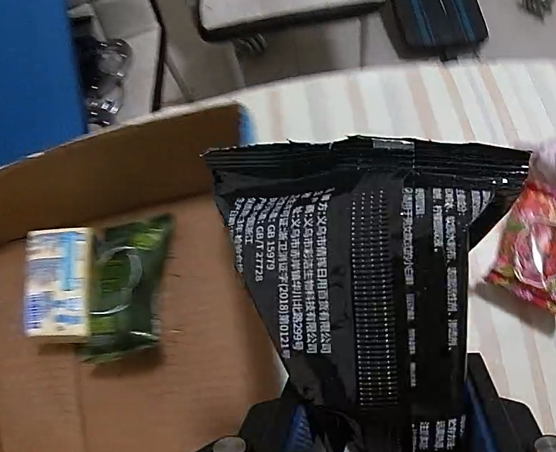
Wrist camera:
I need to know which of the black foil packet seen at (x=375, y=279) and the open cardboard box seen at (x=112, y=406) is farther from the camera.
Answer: The open cardboard box.
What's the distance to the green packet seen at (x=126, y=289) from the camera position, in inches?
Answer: 11.6 in.
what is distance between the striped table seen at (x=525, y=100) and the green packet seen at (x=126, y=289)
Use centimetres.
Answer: 38.3 cm.
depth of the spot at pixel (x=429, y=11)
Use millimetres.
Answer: 1136 mm.
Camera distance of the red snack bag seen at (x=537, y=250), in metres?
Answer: 0.285 m.
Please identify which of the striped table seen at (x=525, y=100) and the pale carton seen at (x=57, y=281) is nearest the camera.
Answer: The pale carton.
